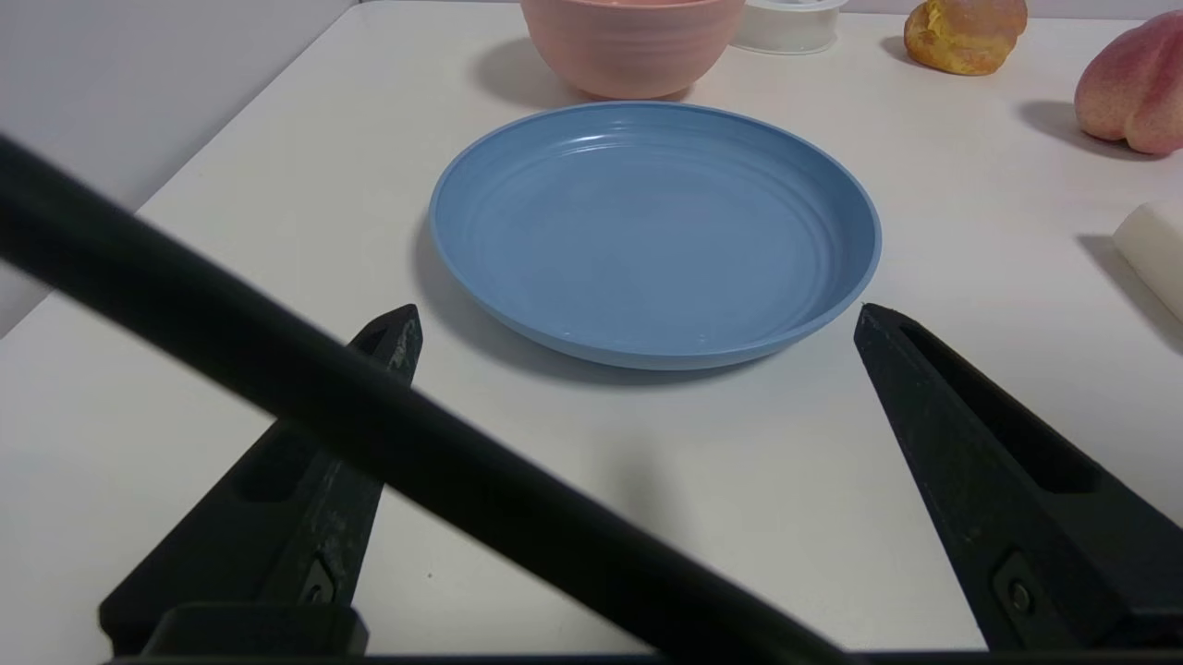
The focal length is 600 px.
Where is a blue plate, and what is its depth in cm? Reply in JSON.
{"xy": [654, 232], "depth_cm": 29.4}
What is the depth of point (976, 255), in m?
0.291
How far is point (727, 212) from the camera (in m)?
0.305
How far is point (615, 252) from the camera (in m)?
0.284
